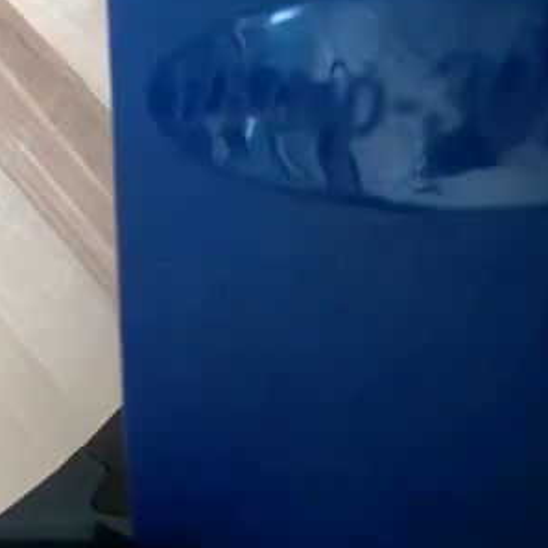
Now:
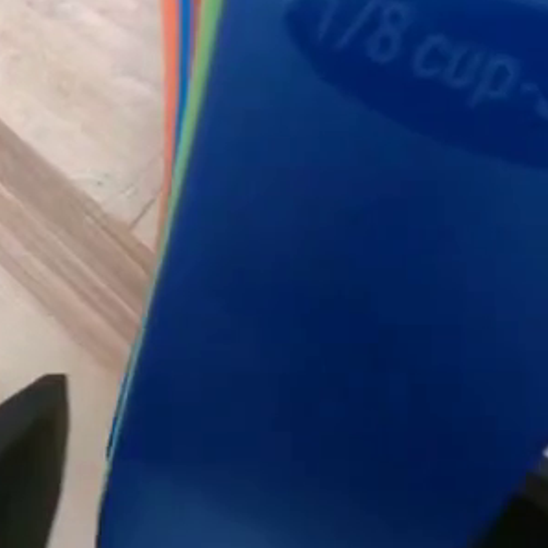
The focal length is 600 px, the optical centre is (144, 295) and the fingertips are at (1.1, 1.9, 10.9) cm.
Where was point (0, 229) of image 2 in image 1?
[83, 221]
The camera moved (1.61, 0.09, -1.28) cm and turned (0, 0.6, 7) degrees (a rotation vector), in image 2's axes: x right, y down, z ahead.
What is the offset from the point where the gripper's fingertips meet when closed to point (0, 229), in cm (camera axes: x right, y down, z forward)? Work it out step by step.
Match in image 1: (83, 221)
Lens distortion: small
Corrected for the turn = (83, 221) rotated by (0, -0.6, -7) degrees = (68, 229)
Shift in x = 68 - 0 = 68 px
Pixels from centre = 68 - 144 = -76 px
Depth = (focal length * move right - pixels from centre * move ahead) / shift = (600 * 1.61 - (-76) * (-1.28)) / 68 = (966 - 97.28) / 68 = 868.72 / 68 = 12.8 cm
Right of the camera = (x - centre x) * depth / focal length = (0 - 144) * 12.8 / 600 = -3.1 cm
Down from the camera = (y - centre y) * depth / focal length = (229 - 295) * 12.8 / 600 = -1.4 cm
Offset = (right, down, depth) - fingertips = (-3.1, -1.4, 12.8) - (1.1, 1.9, 10.9) = (-4.2, -3.3, 1.9) cm
If I closed now, would that point be between the fingertips? no
